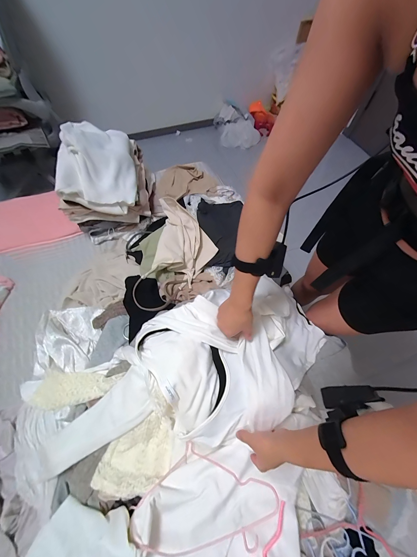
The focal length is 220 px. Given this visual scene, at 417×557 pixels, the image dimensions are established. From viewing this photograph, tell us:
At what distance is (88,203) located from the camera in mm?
715

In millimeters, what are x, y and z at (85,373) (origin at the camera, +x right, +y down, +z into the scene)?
(-320, 246, 584)

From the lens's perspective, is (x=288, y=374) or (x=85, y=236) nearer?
(x=288, y=374)

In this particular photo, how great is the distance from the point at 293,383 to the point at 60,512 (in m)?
0.578

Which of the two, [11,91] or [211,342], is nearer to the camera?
[211,342]

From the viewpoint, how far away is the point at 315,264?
2.373 ft

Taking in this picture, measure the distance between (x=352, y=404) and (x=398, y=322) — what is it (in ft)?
0.918

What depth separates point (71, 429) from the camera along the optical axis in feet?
1.716

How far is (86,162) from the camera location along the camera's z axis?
0.712 metres

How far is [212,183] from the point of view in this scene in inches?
39.52

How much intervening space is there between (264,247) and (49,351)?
653 mm

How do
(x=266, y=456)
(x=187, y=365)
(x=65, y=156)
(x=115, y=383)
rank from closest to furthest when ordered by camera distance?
(x=266, y=456)
(x=187, y=365)
(x=115, y=383)
(x=65, y=156)

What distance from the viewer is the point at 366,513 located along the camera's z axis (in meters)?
0.532

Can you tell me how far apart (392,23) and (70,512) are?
2.859 feet

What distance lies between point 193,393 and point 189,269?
14.62 inches

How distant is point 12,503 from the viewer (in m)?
0.503

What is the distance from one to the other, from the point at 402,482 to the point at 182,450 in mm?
403

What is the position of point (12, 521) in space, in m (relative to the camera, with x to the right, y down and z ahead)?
(-0.426, 0.530, 0.490)

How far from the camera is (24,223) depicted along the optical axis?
0.843m

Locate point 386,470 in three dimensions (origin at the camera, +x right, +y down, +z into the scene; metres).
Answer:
(0.188, 0.203, 0.238)

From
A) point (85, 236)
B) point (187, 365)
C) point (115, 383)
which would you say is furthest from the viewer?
point (85, 236)

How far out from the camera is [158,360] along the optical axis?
49.6 centimetres
